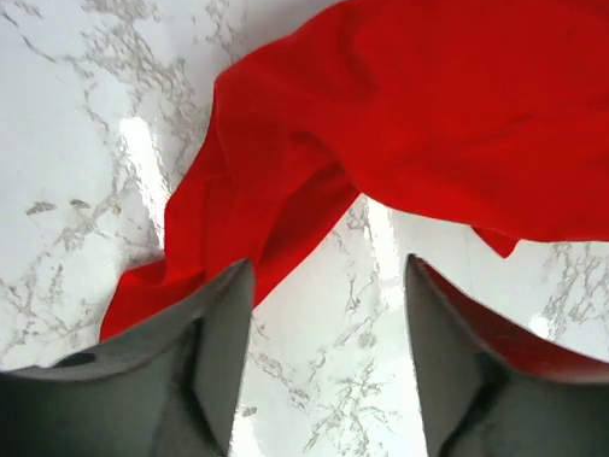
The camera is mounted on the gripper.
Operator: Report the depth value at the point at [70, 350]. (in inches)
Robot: About 11.5in
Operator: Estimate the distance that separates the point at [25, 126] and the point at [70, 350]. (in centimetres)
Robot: About 13.3cm
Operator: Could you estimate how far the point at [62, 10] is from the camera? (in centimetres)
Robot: About 23.1cm
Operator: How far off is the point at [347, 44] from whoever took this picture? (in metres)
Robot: About 0.219m
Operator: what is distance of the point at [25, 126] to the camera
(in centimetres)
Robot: About 24.7cm
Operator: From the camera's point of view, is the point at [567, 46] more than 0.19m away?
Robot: Yes
